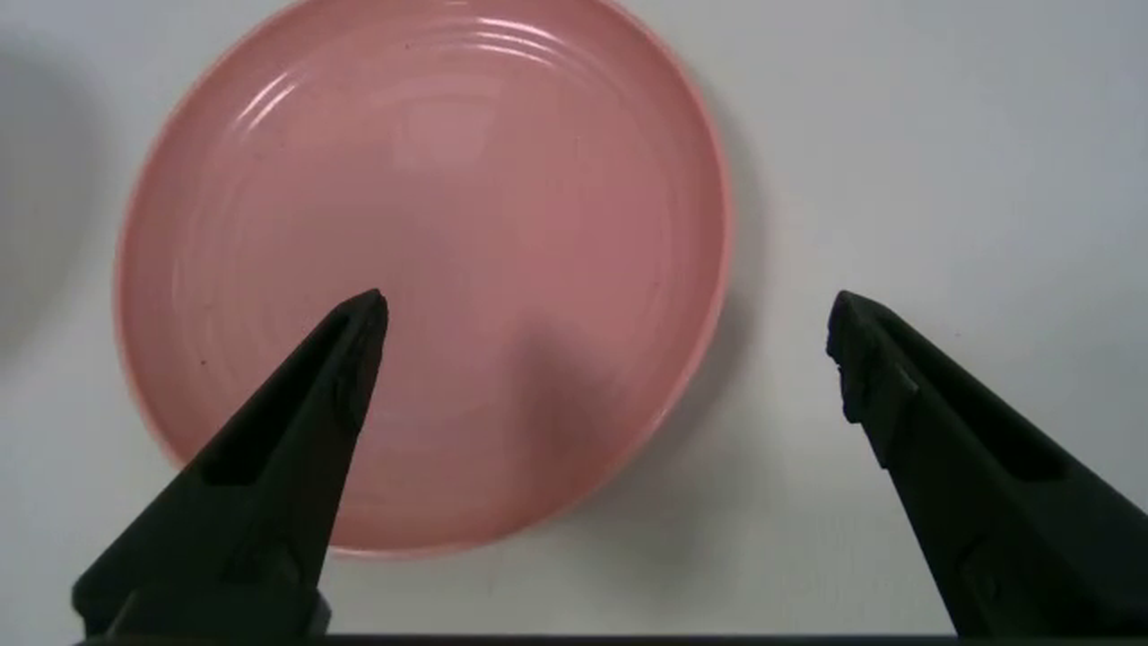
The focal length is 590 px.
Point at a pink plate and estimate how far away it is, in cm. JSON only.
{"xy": [431, 250], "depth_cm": 18.2}
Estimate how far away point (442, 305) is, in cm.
17.7
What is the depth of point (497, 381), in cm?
16.8
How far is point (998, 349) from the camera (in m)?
0.150
